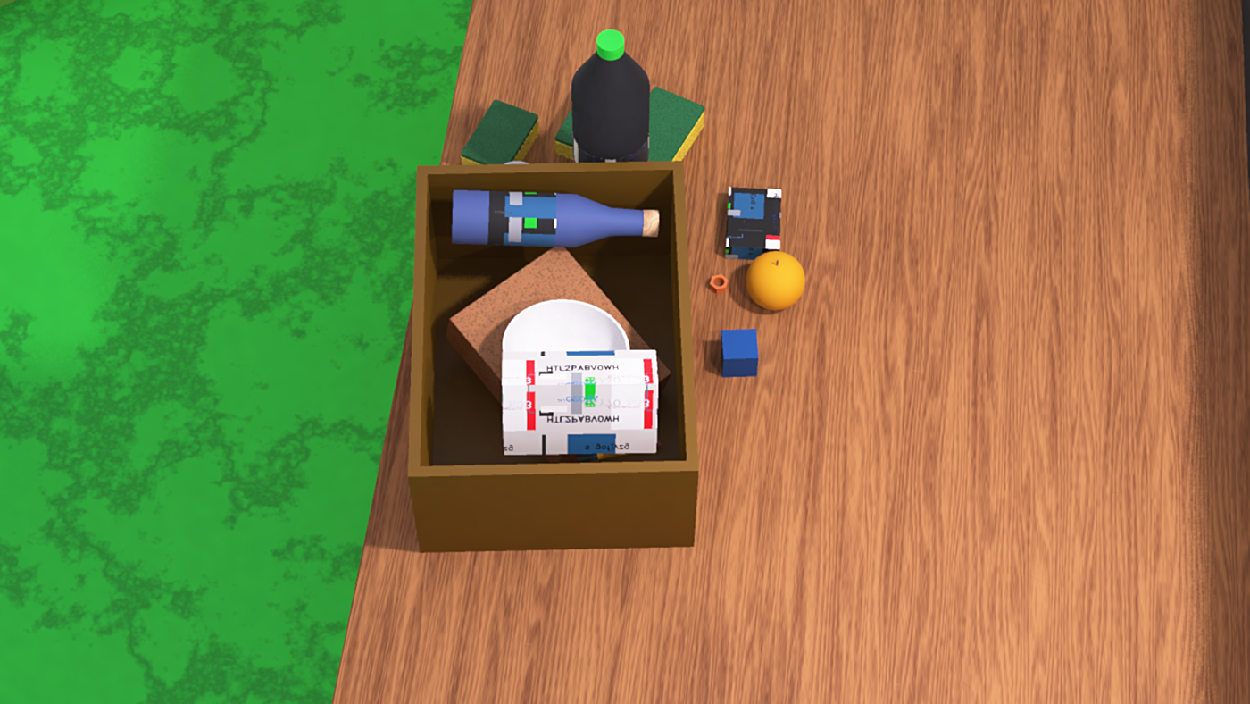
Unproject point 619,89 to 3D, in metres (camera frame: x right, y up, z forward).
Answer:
(-0.006, 0.288, 2.474)

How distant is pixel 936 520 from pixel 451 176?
663 millimetres

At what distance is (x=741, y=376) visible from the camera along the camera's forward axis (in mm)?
2581

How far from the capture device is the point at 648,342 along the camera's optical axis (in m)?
2.603

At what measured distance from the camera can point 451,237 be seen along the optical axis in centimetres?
262.8

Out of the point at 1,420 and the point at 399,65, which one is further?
the point at 399,65

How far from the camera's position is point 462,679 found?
93.68 inches

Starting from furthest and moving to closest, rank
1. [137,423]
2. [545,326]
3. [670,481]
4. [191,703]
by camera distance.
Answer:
1. [137,423]
2. [191,703]
3. [545,326]
4. [670,481]

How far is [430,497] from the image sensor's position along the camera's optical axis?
2.354 metres

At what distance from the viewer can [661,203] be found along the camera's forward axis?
101.64 inches

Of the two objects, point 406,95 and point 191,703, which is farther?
point 406,95

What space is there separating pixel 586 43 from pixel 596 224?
1.359ft

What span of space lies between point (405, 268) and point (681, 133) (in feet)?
3.588

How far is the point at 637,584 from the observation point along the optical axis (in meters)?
2.440

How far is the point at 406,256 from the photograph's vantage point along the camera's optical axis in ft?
12.244

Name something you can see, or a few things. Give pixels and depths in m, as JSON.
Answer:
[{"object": "sponge", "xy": [501, 136], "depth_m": 2.723}, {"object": "bottle", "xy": [542, 219], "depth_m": 2.502}]

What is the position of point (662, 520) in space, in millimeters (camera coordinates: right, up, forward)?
(41, -180, 2411)

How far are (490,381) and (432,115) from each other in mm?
1465
